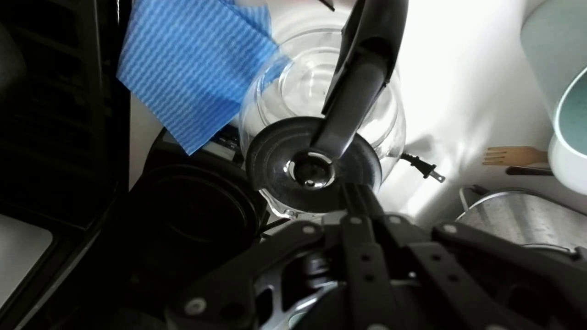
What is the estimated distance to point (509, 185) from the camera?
1.302ft

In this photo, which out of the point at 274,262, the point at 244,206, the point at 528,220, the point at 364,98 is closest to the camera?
the point at 274,262

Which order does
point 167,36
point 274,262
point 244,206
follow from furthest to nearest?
point 244,206 → point 167,36 → point 274,262

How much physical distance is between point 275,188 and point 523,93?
260mm

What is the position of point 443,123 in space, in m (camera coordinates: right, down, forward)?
(0.158, -0.048, 0.363)

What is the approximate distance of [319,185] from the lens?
257 millimetres

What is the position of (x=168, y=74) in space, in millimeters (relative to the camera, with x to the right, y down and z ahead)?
(-148, -107, 387)

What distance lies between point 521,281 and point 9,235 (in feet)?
1.84

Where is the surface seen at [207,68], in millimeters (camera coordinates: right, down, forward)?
(-100, -111, 376)

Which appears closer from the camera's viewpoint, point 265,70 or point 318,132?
point 318,132

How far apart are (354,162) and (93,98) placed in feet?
1.09

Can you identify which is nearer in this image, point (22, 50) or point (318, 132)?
point (318, 132)

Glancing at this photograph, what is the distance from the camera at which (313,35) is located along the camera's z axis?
334 millimetres

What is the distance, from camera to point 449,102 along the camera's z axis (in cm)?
34.8

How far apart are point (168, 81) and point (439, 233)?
1.182ft

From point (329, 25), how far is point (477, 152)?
21.5 centimetres

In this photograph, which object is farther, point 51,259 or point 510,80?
point 51,259

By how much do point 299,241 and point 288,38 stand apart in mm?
276

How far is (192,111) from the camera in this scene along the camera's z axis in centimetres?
39.6

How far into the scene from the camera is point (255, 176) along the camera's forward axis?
0.886 ft

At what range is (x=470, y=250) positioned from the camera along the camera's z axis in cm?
11.1

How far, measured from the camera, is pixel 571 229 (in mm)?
305

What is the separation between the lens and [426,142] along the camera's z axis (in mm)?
380
